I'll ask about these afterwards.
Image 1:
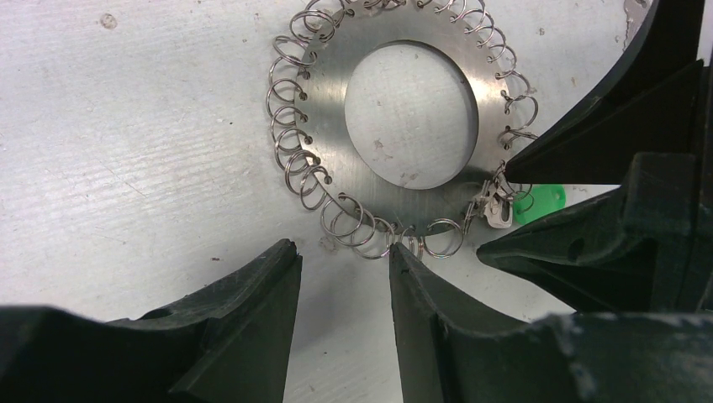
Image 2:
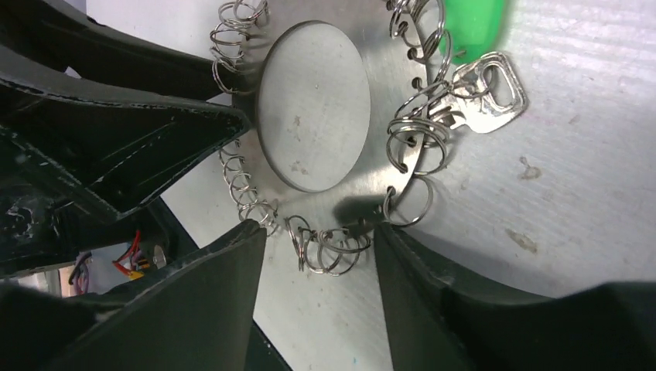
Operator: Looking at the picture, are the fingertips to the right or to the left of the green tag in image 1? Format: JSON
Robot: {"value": "left"}
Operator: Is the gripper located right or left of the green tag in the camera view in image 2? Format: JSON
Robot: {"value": "left"}
